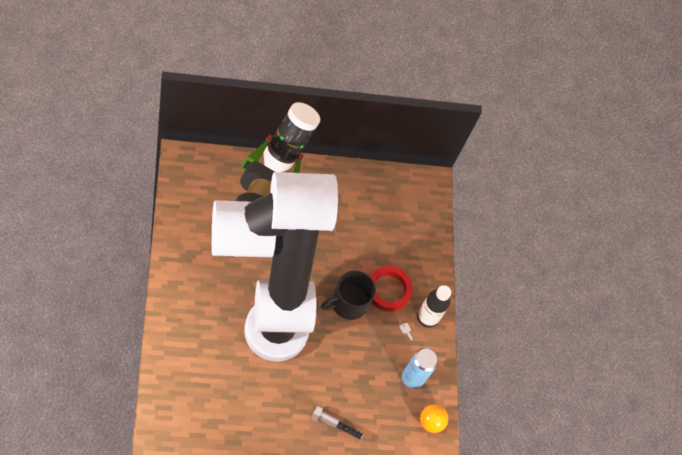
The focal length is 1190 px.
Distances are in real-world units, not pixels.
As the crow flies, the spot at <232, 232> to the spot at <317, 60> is 6 ft.
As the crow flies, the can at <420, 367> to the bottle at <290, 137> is 2 ft.
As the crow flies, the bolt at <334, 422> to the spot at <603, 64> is 7 ft.
